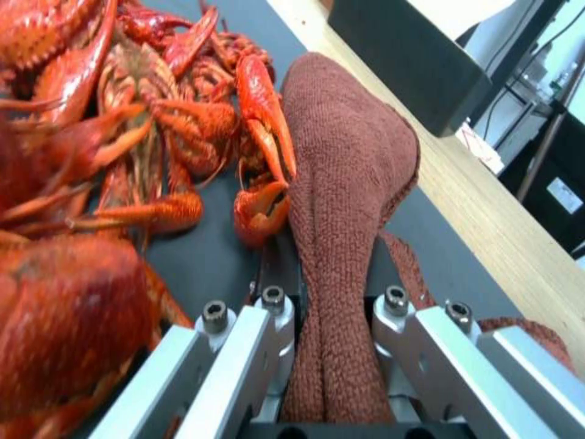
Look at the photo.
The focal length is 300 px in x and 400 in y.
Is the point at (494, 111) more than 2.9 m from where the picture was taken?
no

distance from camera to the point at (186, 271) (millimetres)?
124 mm or so.

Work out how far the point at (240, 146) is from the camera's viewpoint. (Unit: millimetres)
148 mm, roughly.

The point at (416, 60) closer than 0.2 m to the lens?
no

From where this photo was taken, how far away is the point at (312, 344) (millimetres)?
Close to 89 mm.

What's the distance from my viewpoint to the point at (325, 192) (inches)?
I'd say 4.4 in.

